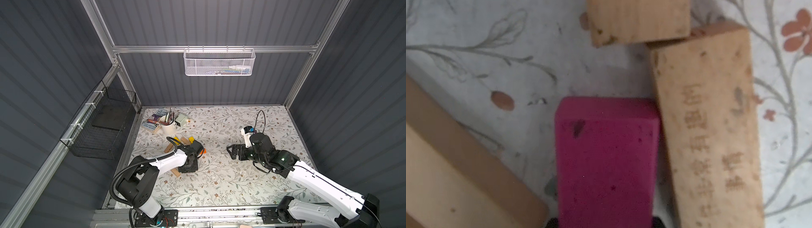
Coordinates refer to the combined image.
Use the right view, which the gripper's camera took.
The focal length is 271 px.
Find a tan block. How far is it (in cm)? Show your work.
Pixel: (710, 151)
Edge pixels: (668, 158), (759, 148)
Apparent size = √((759 − 668)² + (158 − 148)²) = 92 px
Physical size ≈ 2.5 cm
Depth = focal length × physical size ÷ apparent size = 271 × 2.5 ÷ 92 = 7.4 cm
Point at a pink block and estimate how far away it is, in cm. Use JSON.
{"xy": [607, 171], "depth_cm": 7.4}
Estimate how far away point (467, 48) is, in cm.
8.2
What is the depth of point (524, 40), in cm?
8.1
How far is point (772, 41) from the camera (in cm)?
7.8
